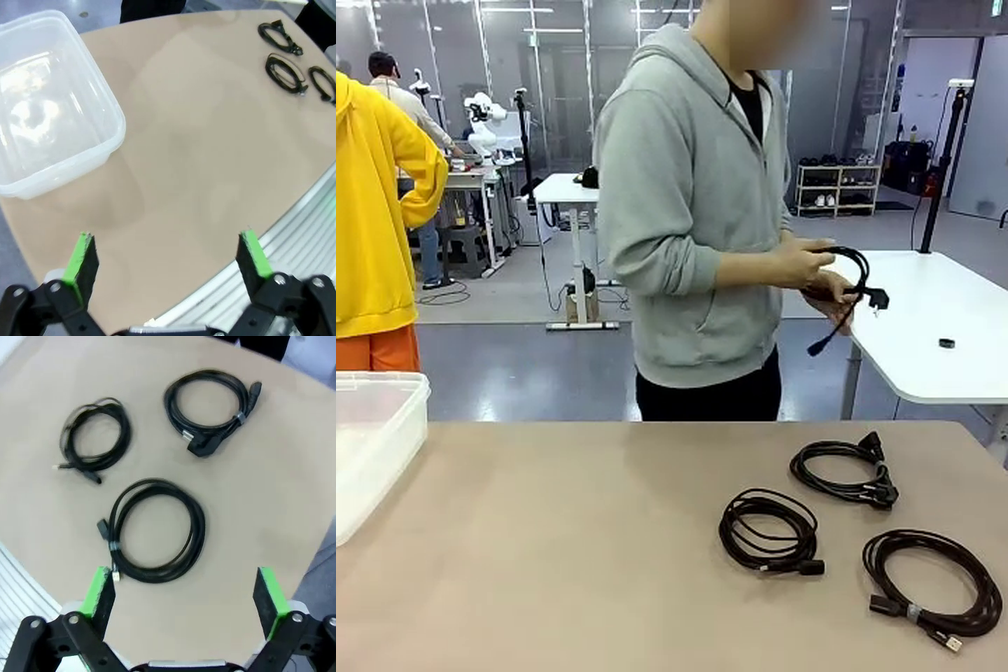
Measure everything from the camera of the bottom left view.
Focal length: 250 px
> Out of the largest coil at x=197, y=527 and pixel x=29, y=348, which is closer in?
largest coil at x=197, y=527
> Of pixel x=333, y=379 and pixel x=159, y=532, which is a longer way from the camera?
pixel x=333, y=379
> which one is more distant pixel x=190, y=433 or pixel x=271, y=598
pixel x=190, y=433
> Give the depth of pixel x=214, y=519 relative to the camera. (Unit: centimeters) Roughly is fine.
38
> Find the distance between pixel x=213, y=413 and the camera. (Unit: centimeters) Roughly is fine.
41
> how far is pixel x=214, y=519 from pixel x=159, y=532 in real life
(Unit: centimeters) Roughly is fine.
9
